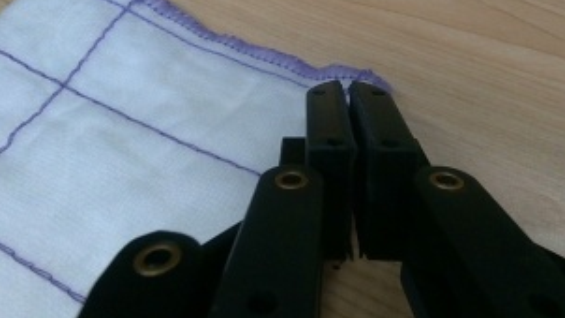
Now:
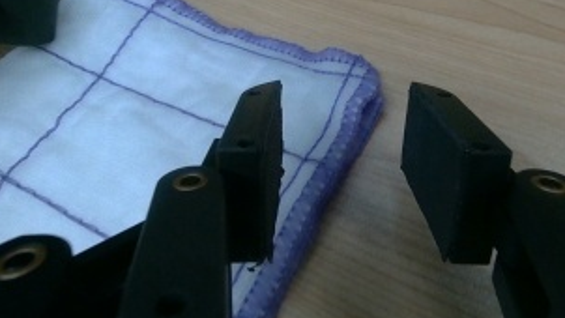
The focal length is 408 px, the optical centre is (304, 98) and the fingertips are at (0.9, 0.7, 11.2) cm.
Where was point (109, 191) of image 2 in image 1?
[67, 230]
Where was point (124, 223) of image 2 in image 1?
[84, 269]
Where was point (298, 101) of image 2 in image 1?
[297, 126]
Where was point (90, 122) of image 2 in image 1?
[49, 142]
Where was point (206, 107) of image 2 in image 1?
[190, 129]
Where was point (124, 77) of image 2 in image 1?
[93, 88]
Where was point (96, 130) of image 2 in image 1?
[55, 151]
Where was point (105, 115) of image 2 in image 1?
[67, 133]
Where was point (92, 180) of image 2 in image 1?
[47, 215]
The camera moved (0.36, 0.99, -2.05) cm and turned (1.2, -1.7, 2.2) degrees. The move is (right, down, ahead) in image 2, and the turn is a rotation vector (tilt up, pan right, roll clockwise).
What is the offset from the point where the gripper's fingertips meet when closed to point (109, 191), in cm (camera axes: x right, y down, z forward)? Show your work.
In image 1: (67, 230)
Lens distortion: small
With the camera's turn undone = (67, 230) rotated by (-1.2, 1.7, -2.2) degrees = (87, 246)
Shift in y = 246 - 191 = 55 px
Pixels from centre = 246 - 98 = 148 px
Depth = (focal length * move down - pixels from centre * move ahead) / shift = (408 * 0.99 - 148 * (-2.05)) / 55 = (403.92 - (-303.4)) / 55 = 707.32 / 55 = 12.9 cm
Right of the camera = (x - centre x) * depth / focal length = (109 - 304) * 12.9 / 408 = -6.2 cm
Down from the camera = (y - centre y) * depth / focal length = (191 - 98) * 12.9 / 408 = 2.9 cm
From the fingertips = (right, down, depth) - fingertips = (-6.2, 2.9, 12.9) - (0.9, 0.7, 11.2) = (-7.1, 2.2, 1.7) cm
Between the fingers? no
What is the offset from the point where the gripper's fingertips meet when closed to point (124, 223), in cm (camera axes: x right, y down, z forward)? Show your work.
In image 1: (84, 269)
Lens distortion: small
With the camera's turn undone = (84, 269) rotated by (-1.2, 1.7, -2.2) degrees = (104, 285)
Shift in y = 285 - 223 = 62 px
Pixels from centre = 285 - 98 = 187 px
Depth = (focal length * move down - pixels from centre * move ahead) / shift = (408 * 0.99 - 187 * (-2.05)) / 62 = (403.92 - (-383.35)) / 62 = 787.27 / 62 = 12.7 cm
Right of the camera = (x - centre x) * depth / focal length = (124 - 304) * 12.7 / 408 = -5.6 cm
Down from the camera = (y - centre y) * depth / focal length = (223 - 98) * 12.7 / 408 = 3.9 cm
From the fingertips = (right, down, depth) - fingertips = (-5.6, 3.9, 12.7) - (0.9, 0.7, 11.2) = (-6.5, 3.2, 1.5) cm
Between the fingers? no
